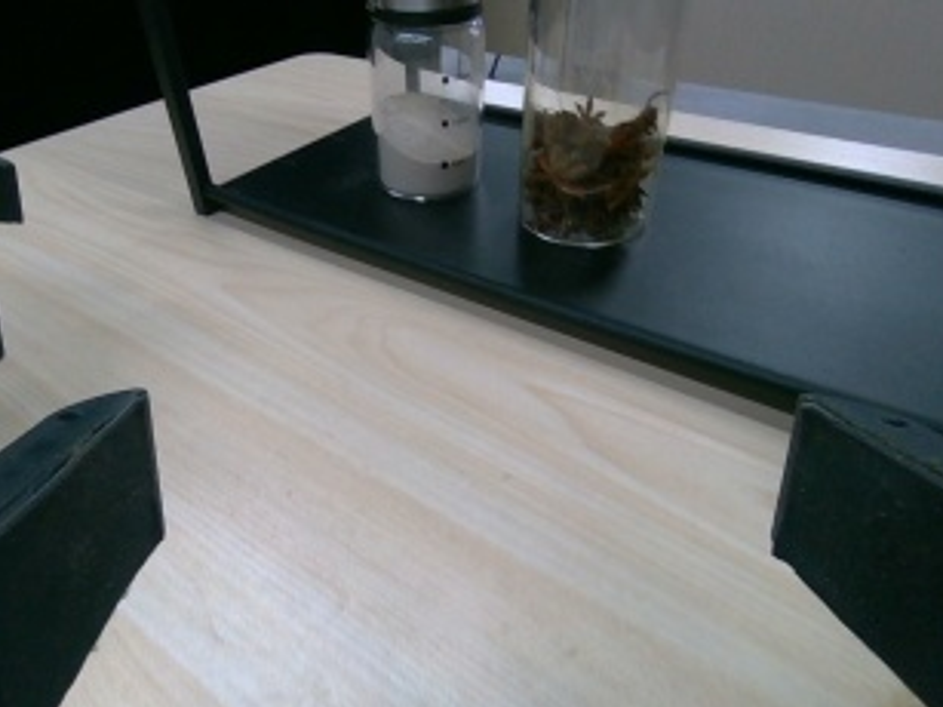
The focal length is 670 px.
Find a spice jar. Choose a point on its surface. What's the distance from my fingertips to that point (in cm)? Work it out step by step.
Where the fingertips would meet: pixel (454, 408), depth: about 11.2 cm
Spice jar: pixel (428, 32), depth: about 31.0 cm
Forward = object depth - fingertip depth = 31.0 - 11.2 = 19.8 cm
Right of the fingertips: about 0.4 cm
Down from the fingertips: about -16.4 cm
Total distance = sqrt(forward^2 + right^2 + down^2) = sqrt(19.8^2 + 0.4^2 + (-16.4)^2) = 25.7 cm
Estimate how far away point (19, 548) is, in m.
0.064
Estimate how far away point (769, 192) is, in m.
0.353
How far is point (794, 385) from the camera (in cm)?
22.8
